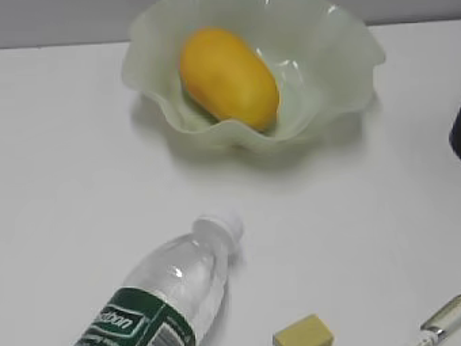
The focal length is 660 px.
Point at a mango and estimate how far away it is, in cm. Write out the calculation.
Pixel: (225, 78)
Edge pixels: (204, 107), (256, 55)
Apparent size = sqrt((256 - 204)**2 + (107 - 55)**2) = 74 px
Actual size ~ 5.9 cm
Depth = focal length * actual size / apparent size = 660 * 5.9 / 74 = 52.6 cm
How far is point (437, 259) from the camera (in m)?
0.47
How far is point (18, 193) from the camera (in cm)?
51.5
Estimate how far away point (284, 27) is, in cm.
60.8
